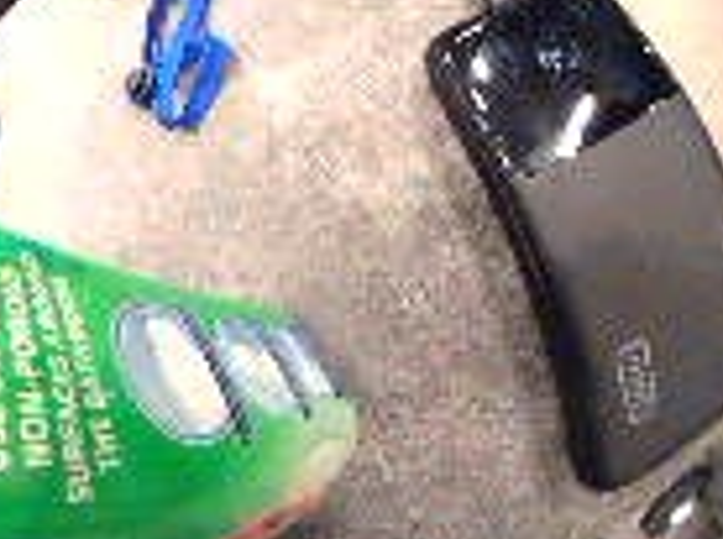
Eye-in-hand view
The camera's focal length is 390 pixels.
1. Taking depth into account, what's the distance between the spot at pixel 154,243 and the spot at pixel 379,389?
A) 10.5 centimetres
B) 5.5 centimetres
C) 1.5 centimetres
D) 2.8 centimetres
A
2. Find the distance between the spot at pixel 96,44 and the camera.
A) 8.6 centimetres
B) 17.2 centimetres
B
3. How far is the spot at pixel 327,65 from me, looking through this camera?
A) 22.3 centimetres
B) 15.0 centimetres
B
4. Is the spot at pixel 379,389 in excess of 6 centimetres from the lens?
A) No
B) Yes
B
